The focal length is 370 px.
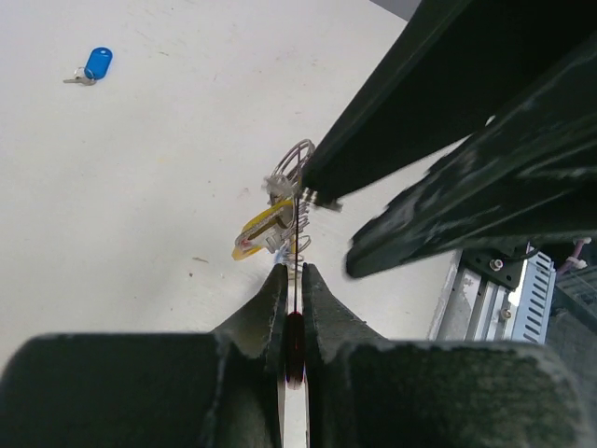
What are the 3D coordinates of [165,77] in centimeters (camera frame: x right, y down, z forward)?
(-15.6, -17.5, 42.4)

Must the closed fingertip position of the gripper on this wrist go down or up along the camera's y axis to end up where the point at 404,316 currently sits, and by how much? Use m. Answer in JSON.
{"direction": "down", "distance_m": 0.072}

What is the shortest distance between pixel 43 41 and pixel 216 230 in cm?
30.0

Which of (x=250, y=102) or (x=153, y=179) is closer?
(x=153, y=179)

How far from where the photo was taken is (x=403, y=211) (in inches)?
2.85

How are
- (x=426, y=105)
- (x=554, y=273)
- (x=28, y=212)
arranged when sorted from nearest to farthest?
(x=426, y=105) → (x=28, y=212) → (x=554, y=273)

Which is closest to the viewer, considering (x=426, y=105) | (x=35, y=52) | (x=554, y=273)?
(x=426, y=105)

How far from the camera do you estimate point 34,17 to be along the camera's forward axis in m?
0.419

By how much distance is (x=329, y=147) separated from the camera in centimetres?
8.4

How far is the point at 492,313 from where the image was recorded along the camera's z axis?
395mm

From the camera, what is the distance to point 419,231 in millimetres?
72

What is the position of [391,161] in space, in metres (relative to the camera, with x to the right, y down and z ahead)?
(0.024, -0.017, 0.095)

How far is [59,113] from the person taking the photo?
37.7 cm

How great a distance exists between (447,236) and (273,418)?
0.162 ft

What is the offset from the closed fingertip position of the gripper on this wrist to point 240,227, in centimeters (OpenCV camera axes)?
(-5.9, -1.9, 22.0)

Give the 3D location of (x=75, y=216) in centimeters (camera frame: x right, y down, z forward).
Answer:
(-20.9, -1.1, 33.9)

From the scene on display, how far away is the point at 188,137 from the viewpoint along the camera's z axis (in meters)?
0.398

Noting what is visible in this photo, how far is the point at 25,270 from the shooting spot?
1.023ft

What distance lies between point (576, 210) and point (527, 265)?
1.332 feet

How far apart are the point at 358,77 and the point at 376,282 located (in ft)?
0.924

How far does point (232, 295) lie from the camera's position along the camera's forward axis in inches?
13.42

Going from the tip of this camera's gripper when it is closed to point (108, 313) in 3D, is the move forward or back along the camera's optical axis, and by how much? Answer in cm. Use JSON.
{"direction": "forward", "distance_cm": 16.3}

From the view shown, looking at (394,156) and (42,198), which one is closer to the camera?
(394,156)

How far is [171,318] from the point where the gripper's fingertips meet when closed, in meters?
0.215

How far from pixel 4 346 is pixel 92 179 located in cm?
16.1

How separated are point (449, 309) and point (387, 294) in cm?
7.1

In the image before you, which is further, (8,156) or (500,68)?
(8,156)
